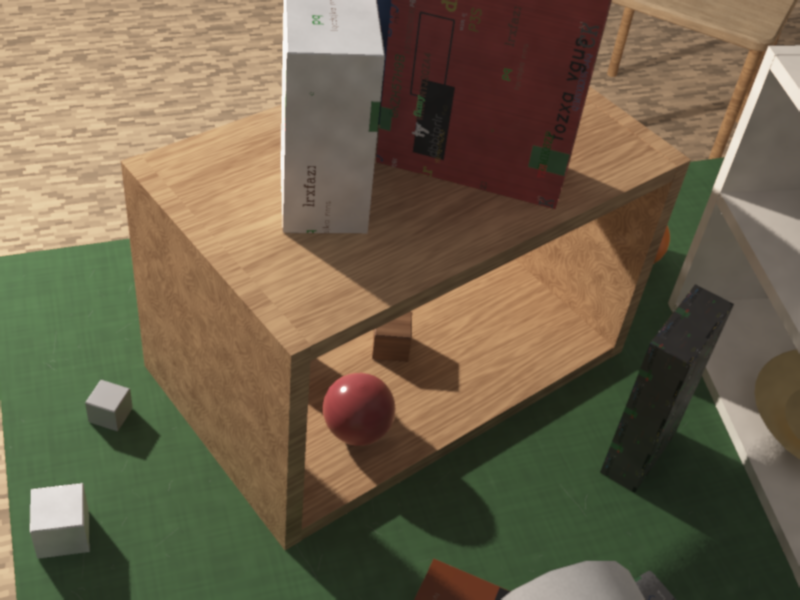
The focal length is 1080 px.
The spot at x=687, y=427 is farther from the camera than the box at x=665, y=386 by 164 mm.
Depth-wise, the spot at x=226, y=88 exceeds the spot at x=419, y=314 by 1721 mm.
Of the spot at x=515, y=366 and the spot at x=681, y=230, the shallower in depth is the spot at x=515, y=366.
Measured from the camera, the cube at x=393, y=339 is 1053 mm away.
